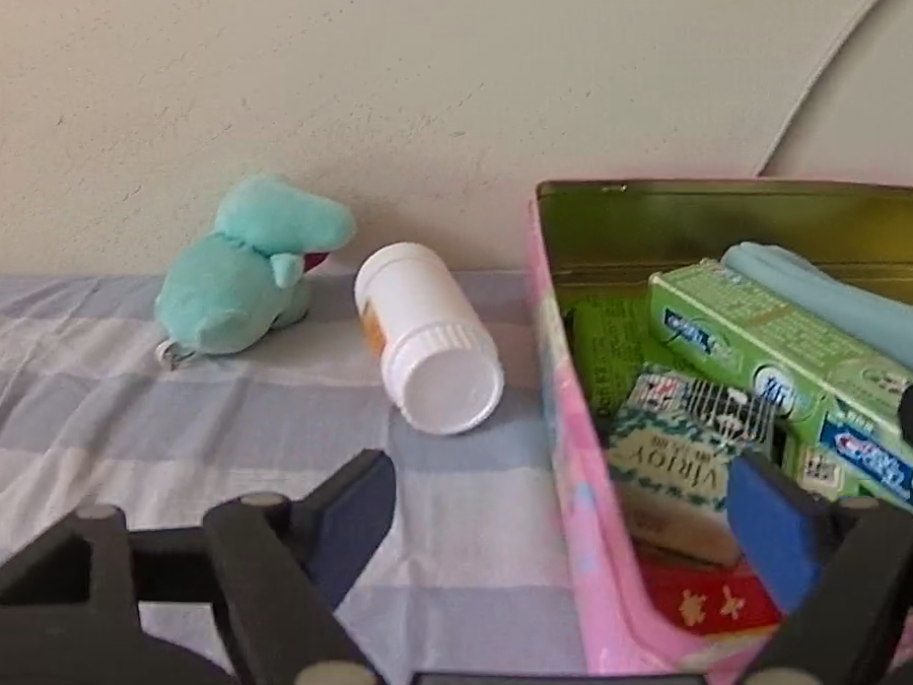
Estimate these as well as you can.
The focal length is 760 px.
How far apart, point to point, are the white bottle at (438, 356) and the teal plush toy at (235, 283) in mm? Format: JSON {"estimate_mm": 120}
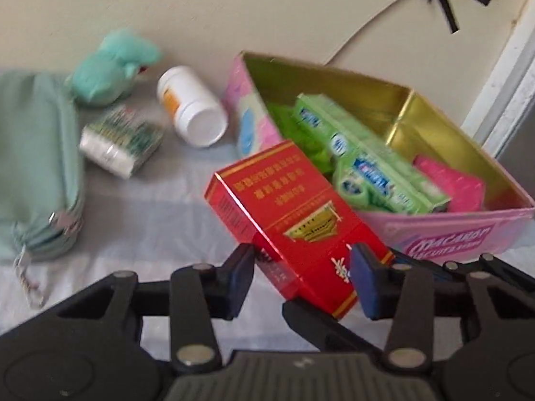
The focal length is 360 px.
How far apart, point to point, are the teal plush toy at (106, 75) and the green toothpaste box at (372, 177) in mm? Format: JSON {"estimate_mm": 295}
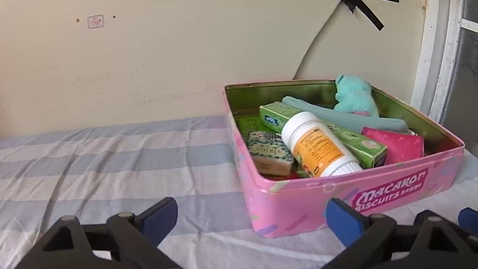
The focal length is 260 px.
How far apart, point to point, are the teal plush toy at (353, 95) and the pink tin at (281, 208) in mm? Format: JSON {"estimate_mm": 310}
